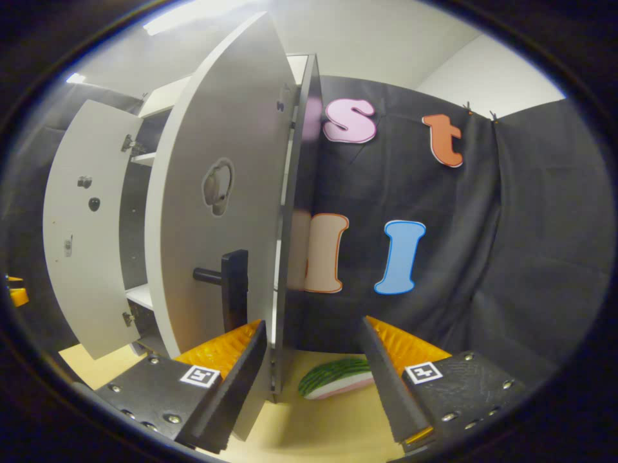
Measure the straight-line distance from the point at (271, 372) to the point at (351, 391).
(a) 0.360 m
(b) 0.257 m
(a) 0.360 m
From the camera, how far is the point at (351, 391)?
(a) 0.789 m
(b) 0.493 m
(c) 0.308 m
(b) 0.493 m
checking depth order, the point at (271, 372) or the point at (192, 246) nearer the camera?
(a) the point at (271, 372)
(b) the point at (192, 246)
(b) the point at (192, 246)
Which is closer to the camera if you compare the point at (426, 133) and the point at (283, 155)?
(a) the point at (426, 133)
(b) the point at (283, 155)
(b) the point at (283, 155)
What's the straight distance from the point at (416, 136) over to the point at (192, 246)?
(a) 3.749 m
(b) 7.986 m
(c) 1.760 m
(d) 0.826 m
(d) 0.826 m
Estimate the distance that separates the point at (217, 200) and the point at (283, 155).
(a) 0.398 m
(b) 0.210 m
(b) 0.210 m
